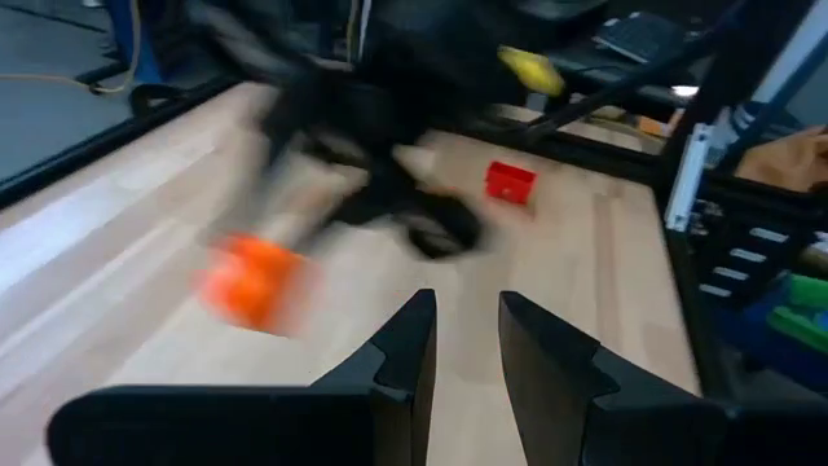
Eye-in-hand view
the red block @ (510, 181) depth:
57 centimetres
object width the red block @ (510, 181):
6 centimetres
